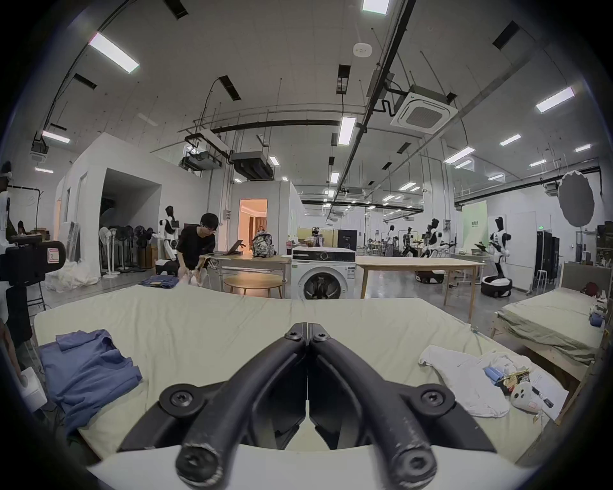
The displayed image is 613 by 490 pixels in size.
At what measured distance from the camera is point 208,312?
0.775 m

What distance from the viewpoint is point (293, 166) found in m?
8.792

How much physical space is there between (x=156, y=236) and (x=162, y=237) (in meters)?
0.166

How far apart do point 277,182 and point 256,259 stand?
5.597 m

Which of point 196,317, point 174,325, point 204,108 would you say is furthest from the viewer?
point 204,108

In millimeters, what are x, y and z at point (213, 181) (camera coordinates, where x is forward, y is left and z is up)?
(5970, 3482, 2408)

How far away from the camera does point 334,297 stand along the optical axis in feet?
5.518

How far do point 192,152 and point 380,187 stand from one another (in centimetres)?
832.1

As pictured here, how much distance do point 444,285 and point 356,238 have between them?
508.3 cm

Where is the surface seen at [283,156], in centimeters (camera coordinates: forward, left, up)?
(843.4, 113.1, 448.6)

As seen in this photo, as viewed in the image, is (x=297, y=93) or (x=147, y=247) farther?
(x=297, y=93)

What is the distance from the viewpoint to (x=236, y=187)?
263.78 inches

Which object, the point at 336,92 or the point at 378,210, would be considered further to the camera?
the point at 378,210

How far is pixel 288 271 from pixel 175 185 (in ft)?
17.379

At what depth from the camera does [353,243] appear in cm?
835.4

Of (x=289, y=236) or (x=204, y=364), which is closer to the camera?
(x=204, y=364)

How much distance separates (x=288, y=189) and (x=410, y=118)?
16.388 ft

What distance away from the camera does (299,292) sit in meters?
1.663

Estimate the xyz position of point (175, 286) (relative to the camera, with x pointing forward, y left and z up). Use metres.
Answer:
(1.035, 0.915, -0.291)

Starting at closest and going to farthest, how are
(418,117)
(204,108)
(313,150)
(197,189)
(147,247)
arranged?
(418,117), (147,247), (204,108), (197,189), (313,150)

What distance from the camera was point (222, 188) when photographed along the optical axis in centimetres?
598.5

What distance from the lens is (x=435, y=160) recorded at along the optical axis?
17.715 ft

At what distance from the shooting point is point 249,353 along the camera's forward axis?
512mm
